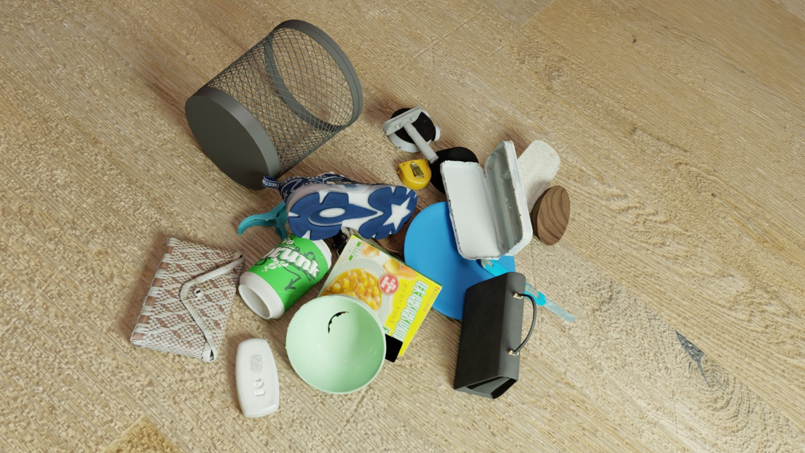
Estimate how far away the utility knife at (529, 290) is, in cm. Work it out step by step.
Opposite edges: (482, 259), (572, 322)
Actual span across the view ≈ 20.1 cm
Span in pixels = √((572 - 482)² + (322 - 259)²) = 110 px
Focal length ≈ 580 px
Distance from the camera = focal length · actual span / span in pixels = 580 · 20.1 / 110 = 106.0 cm
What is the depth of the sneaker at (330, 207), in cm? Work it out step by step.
Opposite edges: (284, 204), (417, 202)
Actual span across the view ≈ 22.4 cm
Span in pixels = √((417 - 284)² + (204 - 202)²) = 133 px
Distance from the camera = focal length · actual span / span in pixels = 580 · 22.4 / 133 = 97.7 cm
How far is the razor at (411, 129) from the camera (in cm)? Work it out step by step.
Opposite edges: (393, 113), (438, 158)
Actual span across the view ≈ 12.4 cm
Span in pixels = √((438 - 393)² + (158 - 113)²) = 64 px
Distance from the camera = focal length · actual span / span in pixels = 580 · 12.4 / 64 = 112.4 cm
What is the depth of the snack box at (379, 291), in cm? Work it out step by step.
Opposite edges: (331, 270), (420, 325)
Actual span across the view ≈ 17.0 cm
Span in pixels = √((420 - 331)² + (325 - 270)²) = 105 px
Distance from the camera = focal length · actual span / span in pixels = 580 · 17.0 / 105 = 93.9 cm
